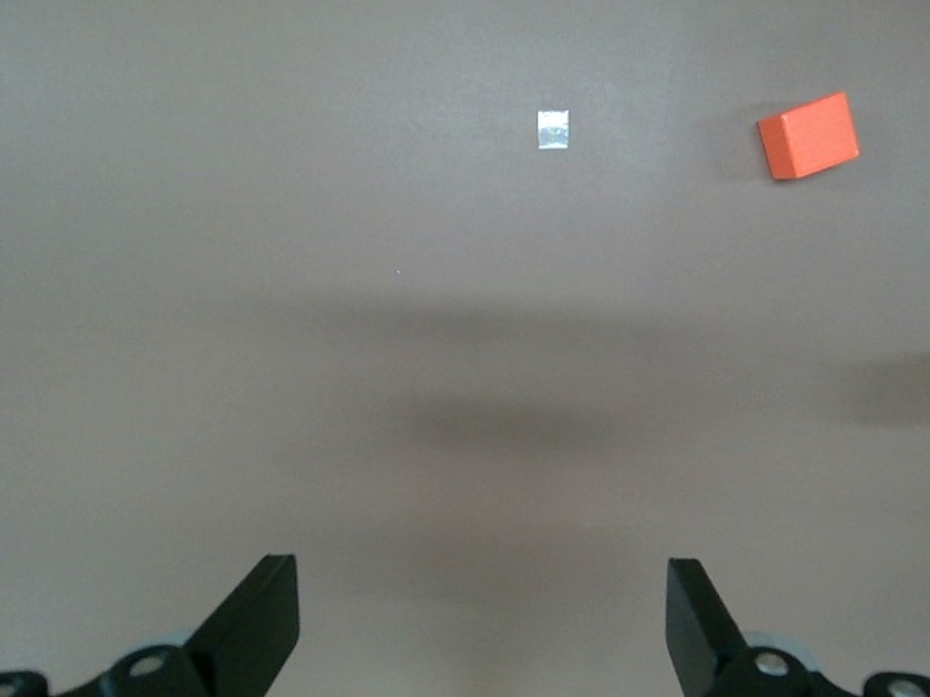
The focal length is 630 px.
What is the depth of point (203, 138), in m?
0.507
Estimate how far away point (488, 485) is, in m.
0.574
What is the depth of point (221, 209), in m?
0.520
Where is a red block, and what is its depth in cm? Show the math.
Location: (807, 140)
Edge pixels: (799, 105), (821, 170)
Apparent size = √((821 - 799)² + (170 - 105)²) = 69 px
Real size ≈ 5.0 cm
Depth = focal length × real size / apparent size = 630 × 5.0 / 69 = 45.7 cm
